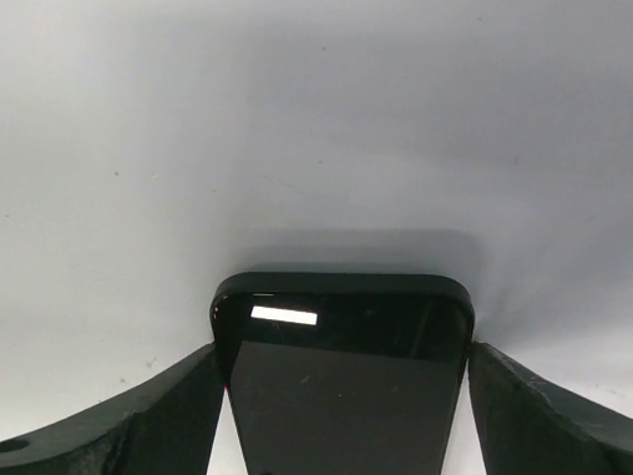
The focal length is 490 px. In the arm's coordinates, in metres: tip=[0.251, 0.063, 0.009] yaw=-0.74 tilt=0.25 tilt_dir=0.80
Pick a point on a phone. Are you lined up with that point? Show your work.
Phone: pixel (340, 431)
Where the gripper would land: (344, 355)
Gap right in the image ≈ -0.002 m
Gap up in the image ≈ -0.026 m
Image right, in the arm's axes = (cos(yaw), sin(yaw)) = (cos(-0.74), sin(-0.74)) = (0.738, -0.674)
Image up, in the arm's axes = (-sin(yaw), cos(yaw)) = (0.674, 0.738)
Move = gap right × image right + gap up × image up = -0.002 × (0.738, -0.674) + (-0.026) × (0.674, 0.738) = (-0.019, -0.018) m
Target = tip + move = (0.251, 0.063) + (-0.019, -0.018) = (0.232, 0.045) m
Length of the move = √((-0.019)² + (-0.018)²) = 0.026 m
Lined up (within 0.02 m)? 0.026 ≥ 0.02, so no
